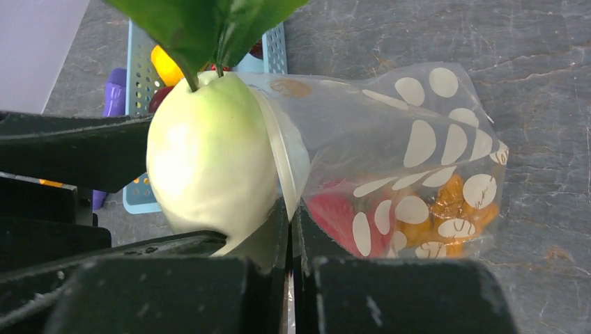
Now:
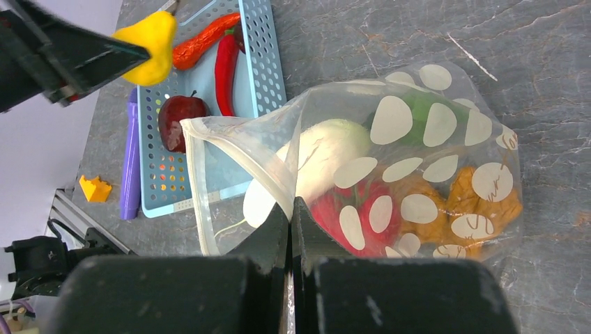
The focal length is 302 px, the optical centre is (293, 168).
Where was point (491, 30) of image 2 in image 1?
[492, 77]
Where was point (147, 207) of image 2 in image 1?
[129, 202]
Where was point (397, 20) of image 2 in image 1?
[408, 51]
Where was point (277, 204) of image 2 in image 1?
moved
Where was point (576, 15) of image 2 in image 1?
[562, 78]
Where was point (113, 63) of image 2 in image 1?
moved
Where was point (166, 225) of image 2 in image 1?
[139, 219]
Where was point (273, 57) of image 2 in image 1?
[282, 63]
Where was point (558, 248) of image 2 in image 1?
[531, 276]
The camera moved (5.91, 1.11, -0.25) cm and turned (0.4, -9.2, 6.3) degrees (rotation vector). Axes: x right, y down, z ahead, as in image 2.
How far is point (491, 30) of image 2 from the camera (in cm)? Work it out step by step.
Match in image 1: (492, 77)
Lens distortion: small
Without the rotation = (492, 77) rotated by (-0.4, 9.2, -6.3) degrees = (556, 41)
Parallax in x = 556 - 491 = 65 px
Pixels from centre = 556 - 293 = 263 px
Depth = (focal length * move right - pixels from centre * move ahead) / parallax = (302 * 5.91 - 263 * (-0.25)) / 65 = (1784.82 - (-65.75)) / 65 = 1850.57 / 65 = 28.5 cm
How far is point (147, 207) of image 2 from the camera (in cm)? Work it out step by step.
Match in image 1: (129, 202)
Lens distortion: small
Without the rotation = (129, 202) rotated by (-0.4, 9.2, -6.3) degrees = (191, 216)
Parallax in x = 191 - 147 = 44 px
Pixels from centre = 191 - 293 = -102 px
Depth = (focal length * move right - pixels from centre * move ahead) / parallax = (302 * 5.91 - (-102) * (-0.25)) / 44 = (1784.82 - 25.5) / 44 = 1759.32 / 44 = 40.0 cm
